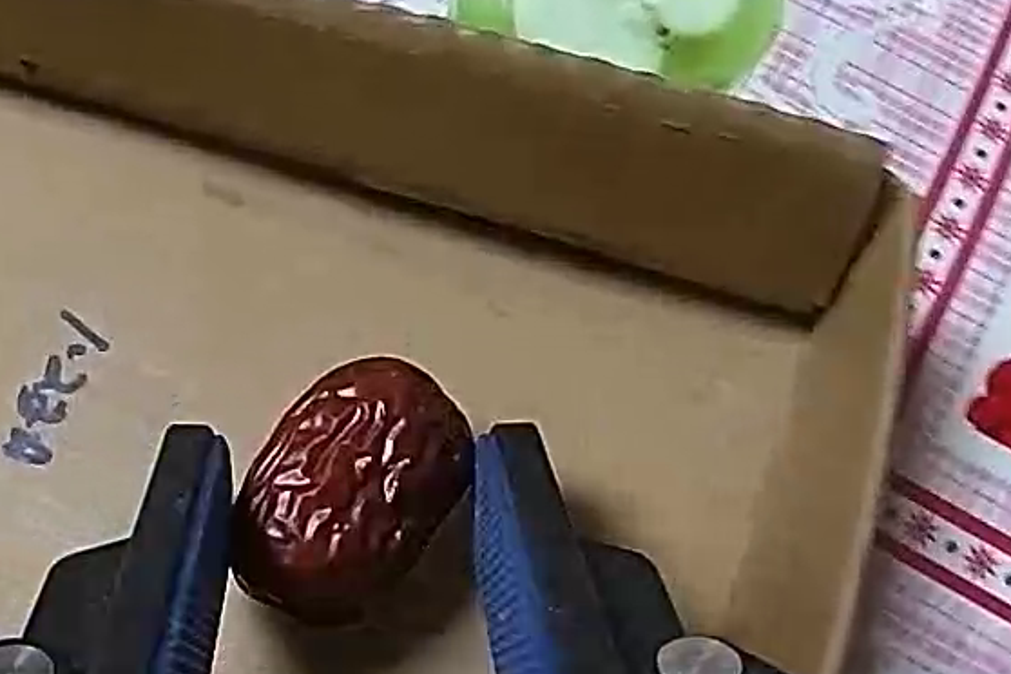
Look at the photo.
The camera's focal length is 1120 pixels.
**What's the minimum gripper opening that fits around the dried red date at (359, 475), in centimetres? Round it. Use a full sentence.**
The physical width of the dried red date at (359, 475) comes out to 2 centimetres.

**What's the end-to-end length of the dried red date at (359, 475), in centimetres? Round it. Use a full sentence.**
The longest visible dimension of the dried red date at (359, 475) is 3 centimetres.

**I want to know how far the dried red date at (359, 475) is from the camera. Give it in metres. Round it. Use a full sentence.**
The dried red date at (359, 475) is at a depth of 0.12 metres.

